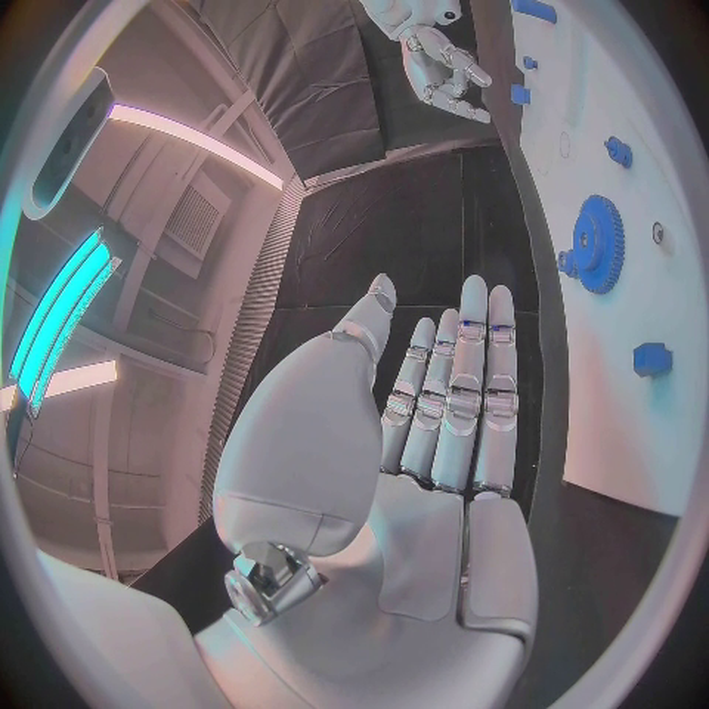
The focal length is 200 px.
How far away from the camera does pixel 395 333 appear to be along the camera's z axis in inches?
28.02

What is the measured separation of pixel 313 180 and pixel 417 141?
852mm

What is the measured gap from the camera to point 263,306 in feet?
4.16

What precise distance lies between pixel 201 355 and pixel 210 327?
0.21 m

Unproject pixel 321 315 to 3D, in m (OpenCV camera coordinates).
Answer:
(-0.174, -0.159, 0.943)

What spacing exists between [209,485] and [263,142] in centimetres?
289.0

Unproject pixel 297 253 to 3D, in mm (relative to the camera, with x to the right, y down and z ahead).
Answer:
(-382, -528, 1186)

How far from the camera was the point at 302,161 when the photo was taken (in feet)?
3.46

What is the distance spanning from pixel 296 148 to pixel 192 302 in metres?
1.40

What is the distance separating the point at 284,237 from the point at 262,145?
1471mm

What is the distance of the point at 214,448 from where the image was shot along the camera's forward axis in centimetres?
122.2

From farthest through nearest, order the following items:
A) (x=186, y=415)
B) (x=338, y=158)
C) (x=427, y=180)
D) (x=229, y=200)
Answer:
1. (x=229, y=200)
2. (x=186, y=415)
3. (x=338, y=158)
4. (x=427, y=180)

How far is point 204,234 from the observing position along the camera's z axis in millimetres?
1504

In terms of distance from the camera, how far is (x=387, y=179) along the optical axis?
925mm

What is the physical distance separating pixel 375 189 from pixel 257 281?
3.385ft

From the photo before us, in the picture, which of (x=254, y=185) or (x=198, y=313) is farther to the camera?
(x=254, y=185)

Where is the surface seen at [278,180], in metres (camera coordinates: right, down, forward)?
(-0.712, -1.266, 1.470)

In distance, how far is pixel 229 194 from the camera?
1.65 meters

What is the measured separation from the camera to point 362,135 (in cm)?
86.5

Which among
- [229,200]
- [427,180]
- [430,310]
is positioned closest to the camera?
[430,310]

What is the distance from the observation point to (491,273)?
564 mm

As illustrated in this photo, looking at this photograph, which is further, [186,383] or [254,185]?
[254,185]

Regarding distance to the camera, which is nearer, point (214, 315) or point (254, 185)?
point (214, 315)
